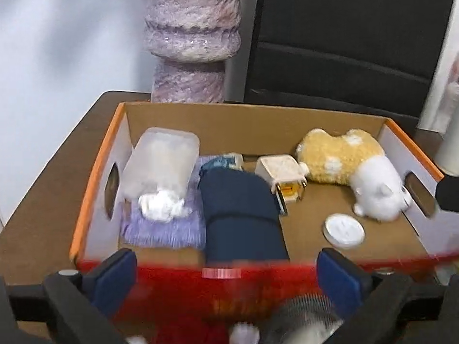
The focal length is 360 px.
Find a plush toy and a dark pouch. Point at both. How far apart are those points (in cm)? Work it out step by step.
Plush toy: pixel (330, 158), depth: about 38.1 cm
Dark pouch: pixel (238, 202), depth: about 30.4 cm
Difference in the image plane: about 10.8 cm
Depth difference = 38.1 - 30.4 = 7.7 cm
Distance = sqrt(difference in the image plane^2 + depth difference^2) = sqrt(10.8^2 + 7.7^2) = 13.3 cm
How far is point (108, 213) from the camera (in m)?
0.287
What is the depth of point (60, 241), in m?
0.296
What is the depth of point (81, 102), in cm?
61.3
